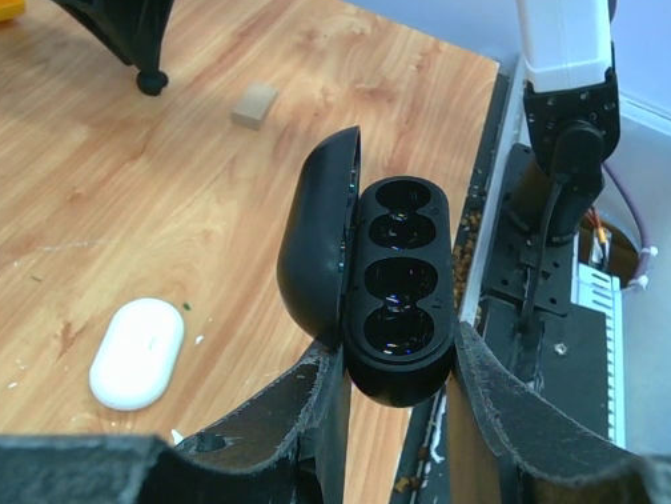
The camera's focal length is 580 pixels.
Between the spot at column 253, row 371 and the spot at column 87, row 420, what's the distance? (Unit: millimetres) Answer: 90mm.
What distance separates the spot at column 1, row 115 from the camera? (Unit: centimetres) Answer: 45.0cm.
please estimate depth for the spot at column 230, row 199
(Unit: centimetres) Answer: 44.0cm.
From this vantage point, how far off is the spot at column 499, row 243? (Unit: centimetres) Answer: 45.6cm.
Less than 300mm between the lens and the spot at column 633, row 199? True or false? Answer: False.
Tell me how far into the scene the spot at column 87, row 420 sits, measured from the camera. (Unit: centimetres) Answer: 31.7cm.
